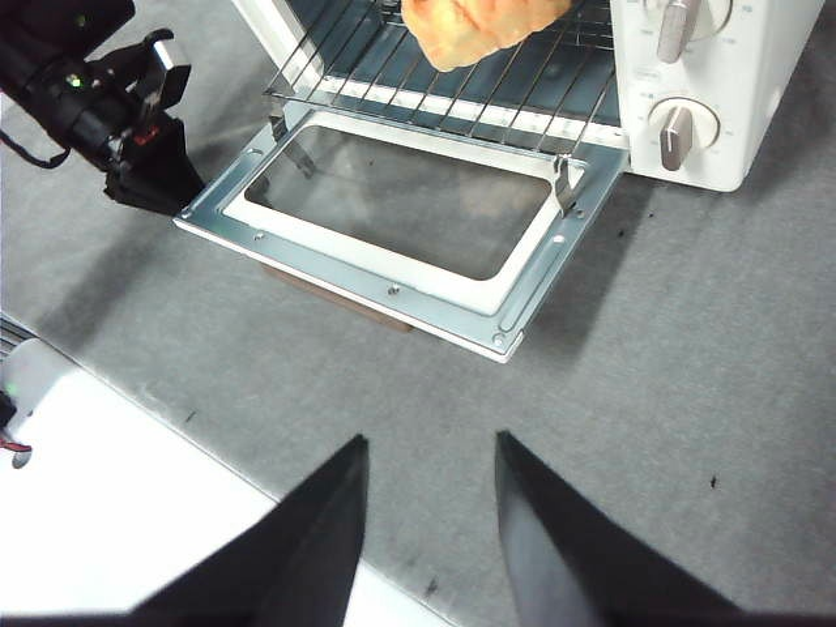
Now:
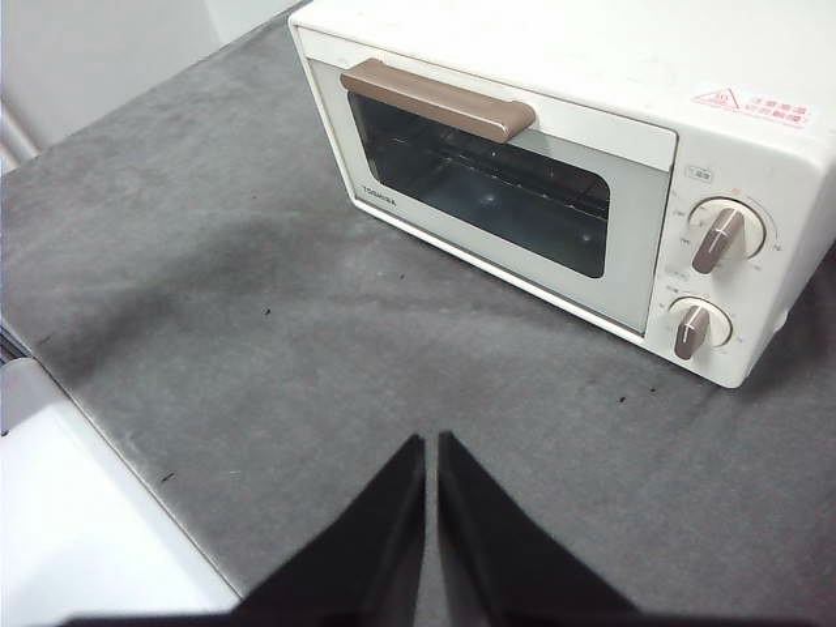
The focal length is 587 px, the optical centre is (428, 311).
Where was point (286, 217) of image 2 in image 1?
[241, 134]
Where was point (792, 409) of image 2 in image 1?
[802, 198]
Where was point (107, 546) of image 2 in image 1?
[153, 492]
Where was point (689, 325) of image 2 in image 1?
[670, 130]
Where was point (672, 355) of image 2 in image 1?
[661, 171]
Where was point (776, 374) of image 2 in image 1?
[781, 165]
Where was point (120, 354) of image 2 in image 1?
[116, 313]
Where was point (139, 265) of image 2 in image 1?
[110, 222]
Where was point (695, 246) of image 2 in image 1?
[657, 33]
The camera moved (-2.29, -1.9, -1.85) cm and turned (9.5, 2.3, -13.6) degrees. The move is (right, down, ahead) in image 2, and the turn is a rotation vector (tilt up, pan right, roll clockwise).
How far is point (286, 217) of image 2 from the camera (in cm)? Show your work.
Same point in image 1: (241, 134)
Lens distortion: small
With the camera's turn undone = (241, 134) rotated by (-9.5, -2.3, 13.6) degrees = (258, 194)
Parallax in x = 258 − 286 = -28 px
Pixels from centre = 258 − 428 = -170 px
Depth = (focal length × move right − pixels from centre × move ahead) ÷ parallax = (587 × (-2.29) − (-170) × (-1.85)) ÷ (-28) = (-1344.23 − 314.5) ÷ (-28) = -1658.73 ÷ (-28) = 59.2 cm
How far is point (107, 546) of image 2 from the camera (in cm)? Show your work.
Same point in image 1: (153, 492)
Lens distortion: small
With the camera's turn undone = (153, 492) rotated by (-9.5, -2.3, 13.6) degrees = (56, 529)
Parallax in x = 56 − 107 = -51 px
Pixels from centre = 56 − 428 = -372 px
Depth = (focal length × move right − pixels from centre × move ahead) ÷ parallax = (587 × (-2.29) − (-372) × (-1.85)) ÷ (-51) = (-1344.23 − 688.2) ÷ (-51) = -2032.43 ÷ (-51) = 39.9 cm
